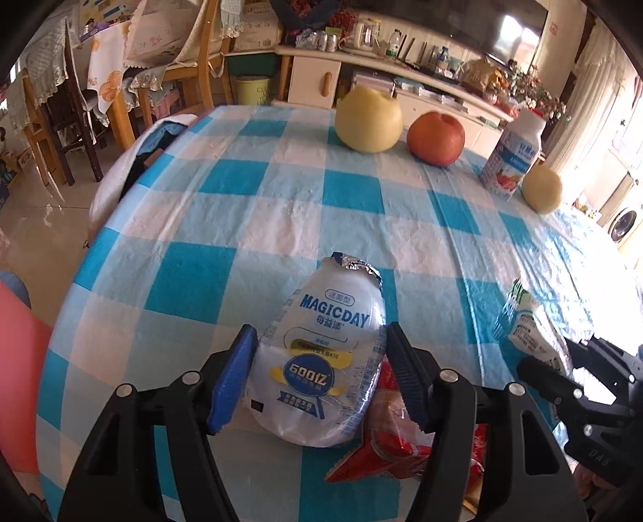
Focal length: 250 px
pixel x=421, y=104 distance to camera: 106cm
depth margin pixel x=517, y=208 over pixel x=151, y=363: 16cm
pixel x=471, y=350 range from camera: 15cm
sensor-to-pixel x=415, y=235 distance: 20cm
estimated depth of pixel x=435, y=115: 24cm
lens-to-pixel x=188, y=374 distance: 7cm
